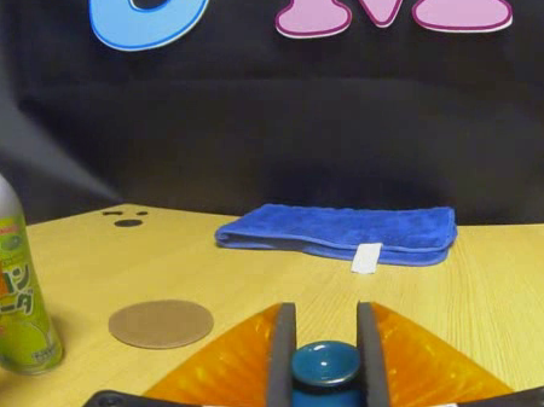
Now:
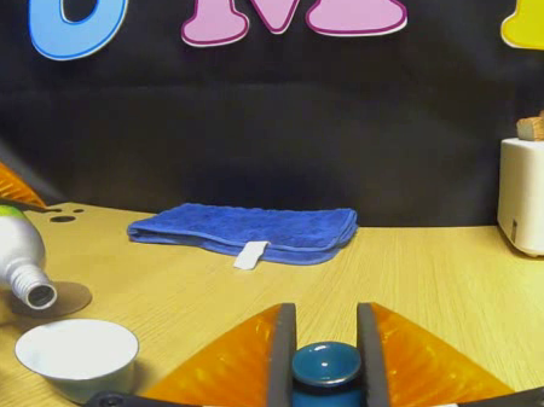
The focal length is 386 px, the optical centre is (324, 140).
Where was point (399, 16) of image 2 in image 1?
[505, 14]
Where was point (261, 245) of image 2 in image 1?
[376, 247]
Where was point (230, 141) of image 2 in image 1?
[325, 138]
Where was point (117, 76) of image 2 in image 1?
[197, 69]
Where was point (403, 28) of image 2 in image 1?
[508, 26]
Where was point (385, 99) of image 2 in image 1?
[488, 97]
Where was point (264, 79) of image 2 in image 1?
[362, 73]
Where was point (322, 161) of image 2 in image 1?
[422, 158]
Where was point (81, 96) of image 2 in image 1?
[153, 90]
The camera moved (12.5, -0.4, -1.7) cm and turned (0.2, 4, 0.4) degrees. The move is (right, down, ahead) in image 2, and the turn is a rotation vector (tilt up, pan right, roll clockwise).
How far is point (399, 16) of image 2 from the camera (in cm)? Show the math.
Match in image 1: (505, 14)
Lens distortion: too large to triangulate
Depth ≈ 57.1 cm
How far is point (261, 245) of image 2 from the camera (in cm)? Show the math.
Match in image 1: (376, 247)
Lens distortion: too large to triangulate
Depth ≈ 53.0 cm
